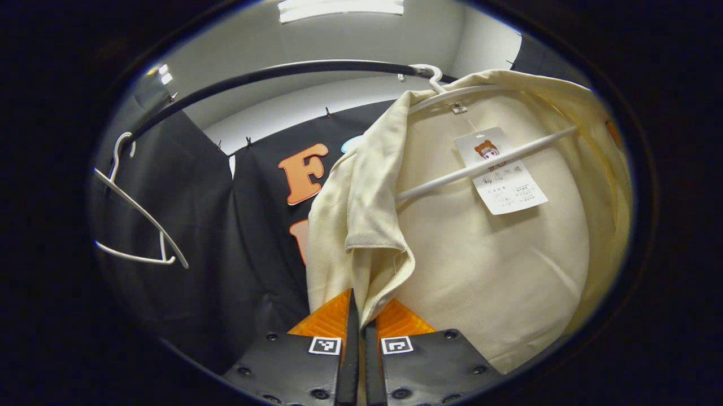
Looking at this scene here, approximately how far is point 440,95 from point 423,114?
3.4cm

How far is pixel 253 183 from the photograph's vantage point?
88.3 cm

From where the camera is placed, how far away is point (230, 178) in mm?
876

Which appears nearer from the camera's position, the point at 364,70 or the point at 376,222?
the point at 376,222

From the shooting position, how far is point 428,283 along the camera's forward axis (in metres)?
0.127

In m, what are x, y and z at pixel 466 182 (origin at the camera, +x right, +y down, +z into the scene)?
(0.093, -0.022, 0.140)

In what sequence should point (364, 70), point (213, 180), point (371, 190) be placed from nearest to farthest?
point (371, 190), point (364, 70), point (213, 180)

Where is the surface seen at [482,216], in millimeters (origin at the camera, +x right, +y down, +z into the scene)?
(106, 12, 132)

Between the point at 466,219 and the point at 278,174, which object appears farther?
the point at 278,174

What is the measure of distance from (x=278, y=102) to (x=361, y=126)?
45.13 inches

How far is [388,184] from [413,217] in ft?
0.157

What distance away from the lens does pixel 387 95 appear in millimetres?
1402

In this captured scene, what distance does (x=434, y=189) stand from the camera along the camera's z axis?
5.79 inches

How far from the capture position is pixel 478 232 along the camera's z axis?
0.429ft

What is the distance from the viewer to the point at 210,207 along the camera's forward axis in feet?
2.043

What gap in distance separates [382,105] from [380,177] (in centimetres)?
116.7

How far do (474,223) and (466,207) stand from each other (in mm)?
17

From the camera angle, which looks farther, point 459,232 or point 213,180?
point 213,180

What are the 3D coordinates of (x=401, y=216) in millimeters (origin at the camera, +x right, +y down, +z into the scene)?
(34, 11, 153)

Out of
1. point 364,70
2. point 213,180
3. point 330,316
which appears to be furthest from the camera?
point 213,180

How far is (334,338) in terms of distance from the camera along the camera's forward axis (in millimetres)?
70

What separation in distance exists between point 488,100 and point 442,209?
6.12 inches

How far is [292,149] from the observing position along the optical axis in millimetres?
938
